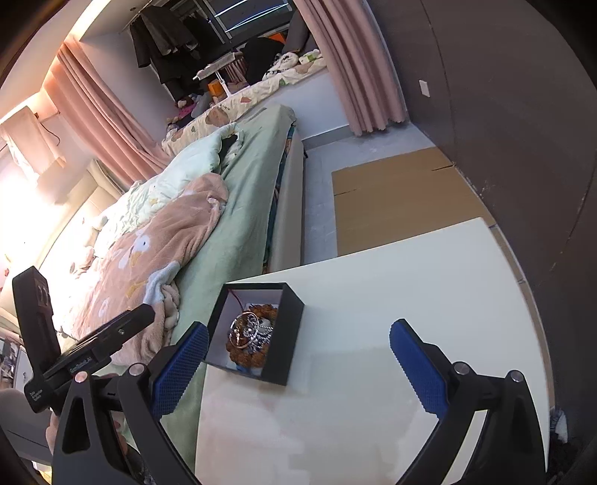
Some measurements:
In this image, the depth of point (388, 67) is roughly 101 centimetres.
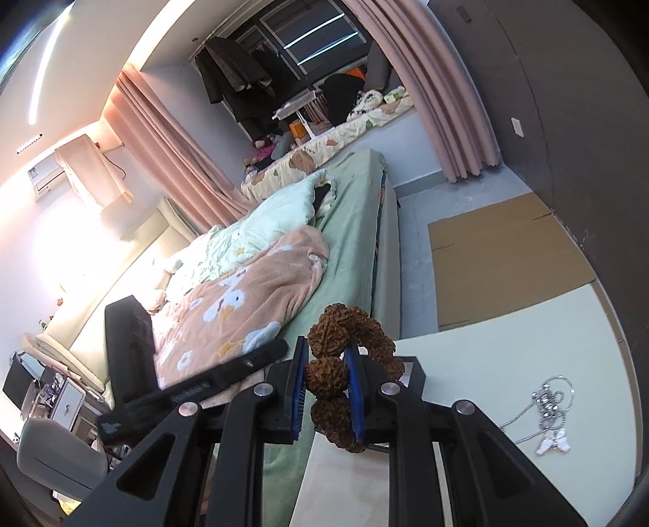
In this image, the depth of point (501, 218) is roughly 99 centimetres.
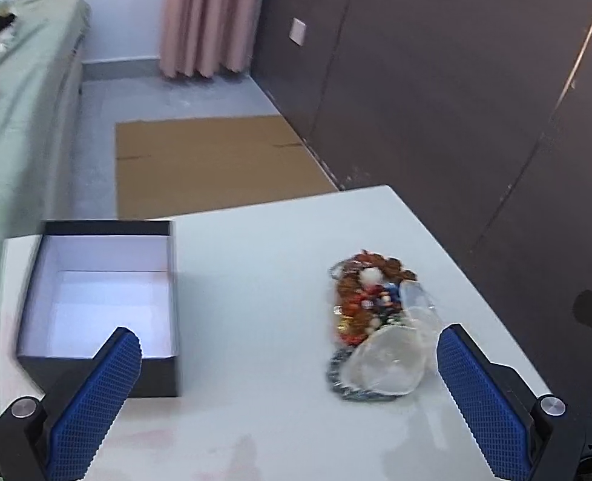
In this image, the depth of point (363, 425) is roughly 25 centimetres.
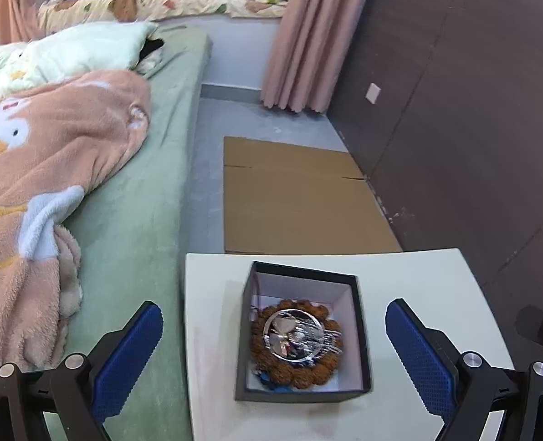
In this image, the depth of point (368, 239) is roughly 106 centimetres.
